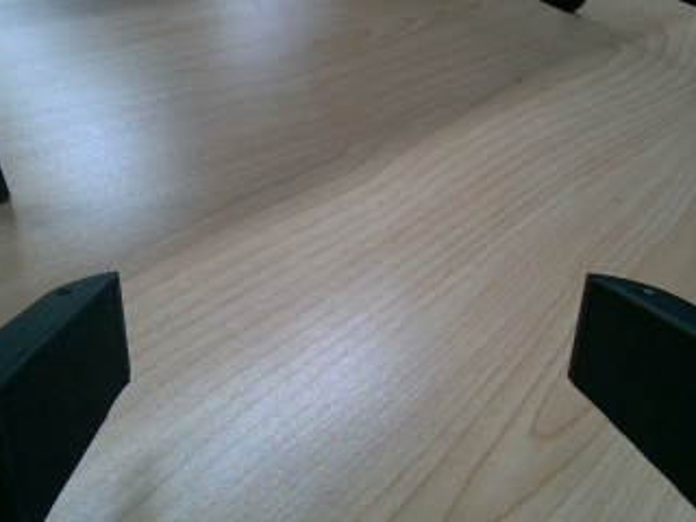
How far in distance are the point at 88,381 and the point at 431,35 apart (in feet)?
1.063

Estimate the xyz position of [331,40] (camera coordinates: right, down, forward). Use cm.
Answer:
(-1.1, -13.9, 29.7)

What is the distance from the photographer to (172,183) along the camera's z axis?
0.614ft

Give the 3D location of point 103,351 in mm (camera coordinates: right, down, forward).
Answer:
(-44, 16, 82)

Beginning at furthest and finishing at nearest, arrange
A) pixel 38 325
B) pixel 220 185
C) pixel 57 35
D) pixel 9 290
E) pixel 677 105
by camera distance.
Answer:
1. pixel 677 105
2. pixel 57 35
3. pixel 220 185
4. pixel 9 290
5. pixel 38 325

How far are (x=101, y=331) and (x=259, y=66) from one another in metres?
0.216

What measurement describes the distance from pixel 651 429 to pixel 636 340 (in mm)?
14

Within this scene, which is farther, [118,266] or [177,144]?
[177,144]

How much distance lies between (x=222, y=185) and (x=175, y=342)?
7.5 cm

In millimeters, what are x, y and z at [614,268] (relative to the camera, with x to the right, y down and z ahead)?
(110, 3, 207)

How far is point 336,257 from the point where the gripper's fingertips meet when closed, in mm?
66

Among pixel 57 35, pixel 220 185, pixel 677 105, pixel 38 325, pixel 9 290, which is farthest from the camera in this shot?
pixel 677 105

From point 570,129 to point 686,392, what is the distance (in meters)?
0.237

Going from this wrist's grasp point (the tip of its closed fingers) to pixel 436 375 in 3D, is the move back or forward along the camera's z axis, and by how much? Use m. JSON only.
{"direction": "forward", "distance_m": 0.041}

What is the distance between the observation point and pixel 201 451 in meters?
0.124

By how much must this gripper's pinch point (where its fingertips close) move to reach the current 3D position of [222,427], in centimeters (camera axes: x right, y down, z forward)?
(-3.4, 3.9, 1.5)

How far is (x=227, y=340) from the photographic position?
5.80 inches

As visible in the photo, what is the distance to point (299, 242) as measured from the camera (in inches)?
7.10

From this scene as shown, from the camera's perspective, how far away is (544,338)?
174 millimetres

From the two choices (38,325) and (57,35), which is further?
(57,35)

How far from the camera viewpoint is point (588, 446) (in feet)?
0.492

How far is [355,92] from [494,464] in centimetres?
19.7

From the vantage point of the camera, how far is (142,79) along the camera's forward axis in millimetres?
229

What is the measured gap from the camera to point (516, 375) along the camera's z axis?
0.531 ft

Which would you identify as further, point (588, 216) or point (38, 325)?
point (588, 216)

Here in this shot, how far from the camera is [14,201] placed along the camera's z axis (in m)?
0.165

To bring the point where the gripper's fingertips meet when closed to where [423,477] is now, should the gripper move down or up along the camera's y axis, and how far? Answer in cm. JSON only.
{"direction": "down", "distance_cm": 5.2}
